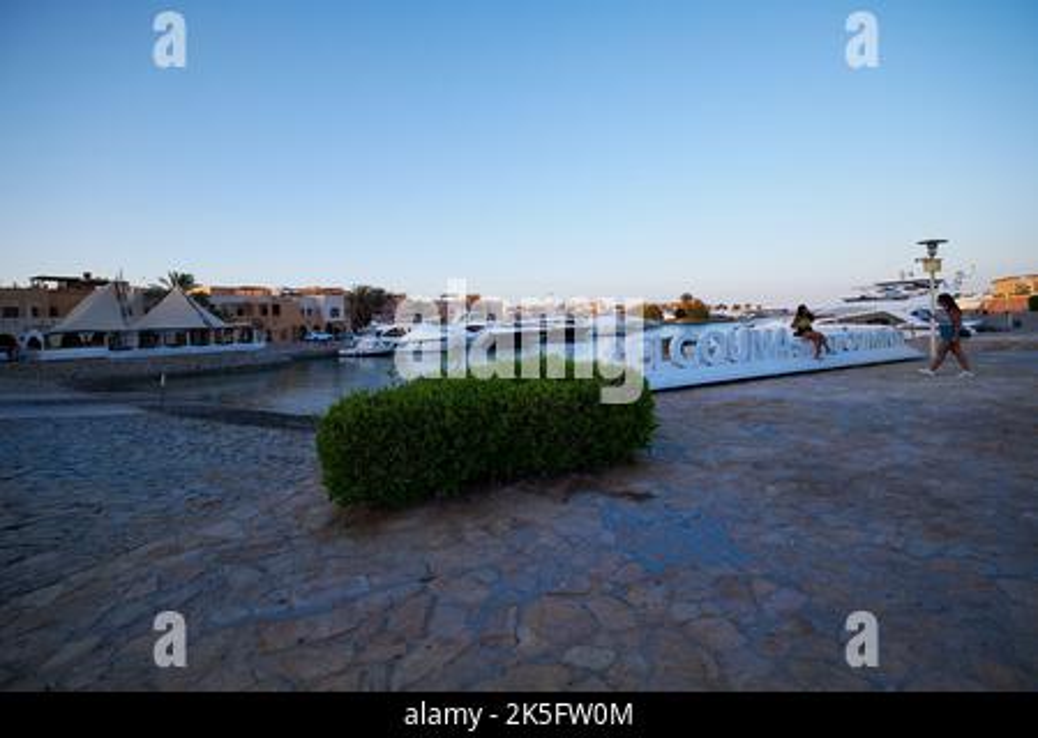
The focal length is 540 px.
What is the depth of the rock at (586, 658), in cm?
268.8
